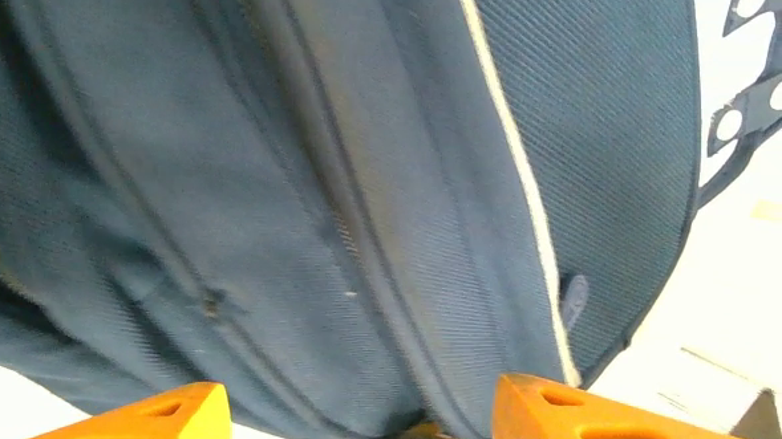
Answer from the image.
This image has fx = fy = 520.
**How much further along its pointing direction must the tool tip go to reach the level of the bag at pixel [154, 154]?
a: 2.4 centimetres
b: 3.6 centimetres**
b

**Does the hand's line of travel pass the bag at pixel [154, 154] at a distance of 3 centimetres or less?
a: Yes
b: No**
b

